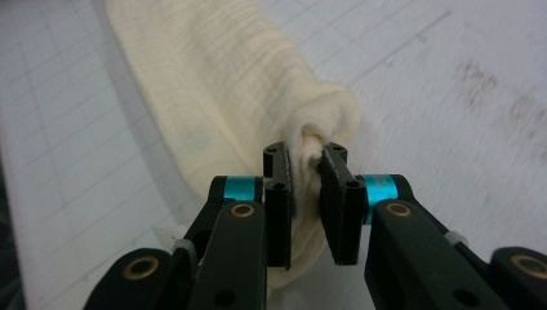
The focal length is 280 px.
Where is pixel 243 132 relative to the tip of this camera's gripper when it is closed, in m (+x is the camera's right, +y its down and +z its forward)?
(-0.022, -0.016, 0.009)

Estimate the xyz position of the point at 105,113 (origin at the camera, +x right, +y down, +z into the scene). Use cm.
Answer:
(-9.6, -2.4, 15.9)

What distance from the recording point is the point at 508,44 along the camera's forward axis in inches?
5.08

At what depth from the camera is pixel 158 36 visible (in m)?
0.176

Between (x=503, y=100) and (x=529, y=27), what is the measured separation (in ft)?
0.148

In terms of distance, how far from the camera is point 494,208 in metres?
0.099

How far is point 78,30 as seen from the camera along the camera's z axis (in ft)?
0.663

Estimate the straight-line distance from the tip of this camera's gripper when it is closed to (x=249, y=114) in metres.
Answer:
0.033

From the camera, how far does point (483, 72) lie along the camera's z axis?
4.92 inches

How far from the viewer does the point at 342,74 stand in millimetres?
139

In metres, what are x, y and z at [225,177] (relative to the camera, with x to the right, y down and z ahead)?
(-0.014, 0.007, 0.084)

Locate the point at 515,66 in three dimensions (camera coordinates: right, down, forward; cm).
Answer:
(10.7, -3.9, 12.3)

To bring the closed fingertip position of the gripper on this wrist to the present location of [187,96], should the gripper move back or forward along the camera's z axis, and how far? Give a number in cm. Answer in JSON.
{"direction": "forward", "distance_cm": 3.3}

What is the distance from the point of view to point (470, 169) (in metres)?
0.106

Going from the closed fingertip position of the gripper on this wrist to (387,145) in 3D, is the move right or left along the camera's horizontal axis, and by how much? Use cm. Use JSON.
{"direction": "right", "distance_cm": 3.9}

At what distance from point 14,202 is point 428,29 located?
22.9 cm

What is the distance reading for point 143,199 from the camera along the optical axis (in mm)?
128

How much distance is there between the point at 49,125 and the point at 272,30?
0.462 feet

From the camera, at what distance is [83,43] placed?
0.194 metres

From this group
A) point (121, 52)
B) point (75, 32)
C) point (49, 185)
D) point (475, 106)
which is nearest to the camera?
point (475, 106)

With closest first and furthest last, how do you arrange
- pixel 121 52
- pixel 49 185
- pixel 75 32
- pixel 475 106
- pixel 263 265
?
pixel 263 265 → pixel 475 106 → pixel 49 185 → pixel 121 52 → pixel 75 32

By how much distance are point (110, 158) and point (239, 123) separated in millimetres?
72

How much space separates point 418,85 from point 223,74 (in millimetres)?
94

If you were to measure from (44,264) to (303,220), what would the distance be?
0.118m

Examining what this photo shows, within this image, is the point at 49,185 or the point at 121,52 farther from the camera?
the point at 121,52

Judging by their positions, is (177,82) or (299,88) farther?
(177,82)
